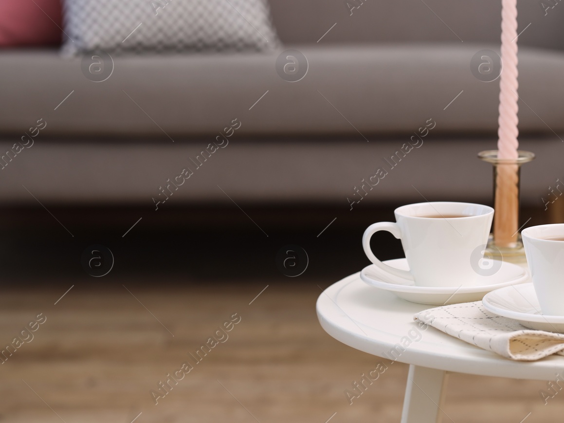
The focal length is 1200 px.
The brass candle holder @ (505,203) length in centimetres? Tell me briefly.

Somewhere around 9.7 centimeters.

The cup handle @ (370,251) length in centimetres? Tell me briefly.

Somewhere around 5.5 centimeters.

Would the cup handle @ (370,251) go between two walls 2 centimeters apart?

No.

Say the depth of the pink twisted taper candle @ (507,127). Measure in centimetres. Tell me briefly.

Depth: 116.9 centimeters.

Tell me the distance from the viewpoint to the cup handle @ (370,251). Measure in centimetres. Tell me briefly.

Looks like 108.3 centimeters.

